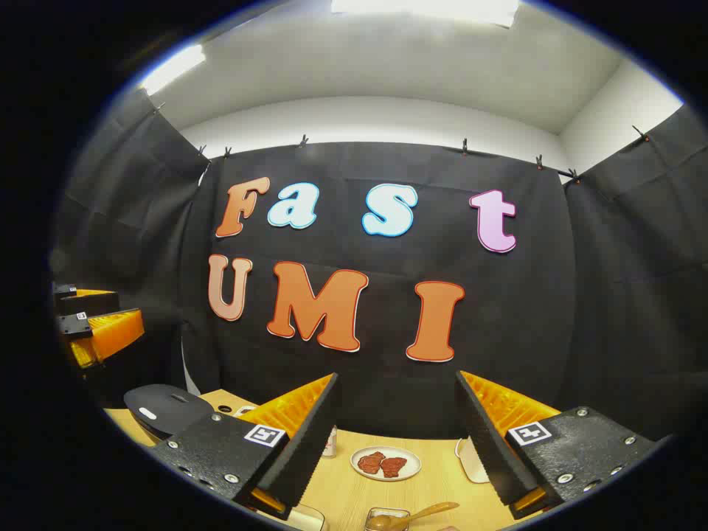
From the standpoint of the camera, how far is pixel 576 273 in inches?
25.74

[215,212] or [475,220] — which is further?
[215,212]

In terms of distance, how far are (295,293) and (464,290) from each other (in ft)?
2.00

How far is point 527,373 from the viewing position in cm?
60.0

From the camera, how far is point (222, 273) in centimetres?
96.8

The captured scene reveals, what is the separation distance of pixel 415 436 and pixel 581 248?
111.3 centimetres

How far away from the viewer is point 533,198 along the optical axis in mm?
769

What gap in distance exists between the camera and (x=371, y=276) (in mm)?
820

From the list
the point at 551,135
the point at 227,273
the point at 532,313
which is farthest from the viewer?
the point at 551,135

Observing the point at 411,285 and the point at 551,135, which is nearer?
the point at 411,285

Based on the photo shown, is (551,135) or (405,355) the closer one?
(405,355)

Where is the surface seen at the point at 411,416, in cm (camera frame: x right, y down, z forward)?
(17.9, 62.0, 67.2)

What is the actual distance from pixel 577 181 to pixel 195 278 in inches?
77.79

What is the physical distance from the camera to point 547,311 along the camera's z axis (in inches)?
25.29

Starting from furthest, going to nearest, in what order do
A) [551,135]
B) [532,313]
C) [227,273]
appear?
1. [551,135]
2. [227,273]
3. [532,313]

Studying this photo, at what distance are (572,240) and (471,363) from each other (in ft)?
2.47

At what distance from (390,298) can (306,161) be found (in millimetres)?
790

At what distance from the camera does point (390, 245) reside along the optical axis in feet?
2.73

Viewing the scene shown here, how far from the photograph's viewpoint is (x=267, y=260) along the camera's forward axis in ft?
3.02

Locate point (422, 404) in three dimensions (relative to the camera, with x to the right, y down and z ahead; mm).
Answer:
(219, 562, 676)

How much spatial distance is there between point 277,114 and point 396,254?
5.802 ft

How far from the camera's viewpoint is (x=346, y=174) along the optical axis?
0.94 meters

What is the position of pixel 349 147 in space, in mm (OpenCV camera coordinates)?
(-43, -626, 984)
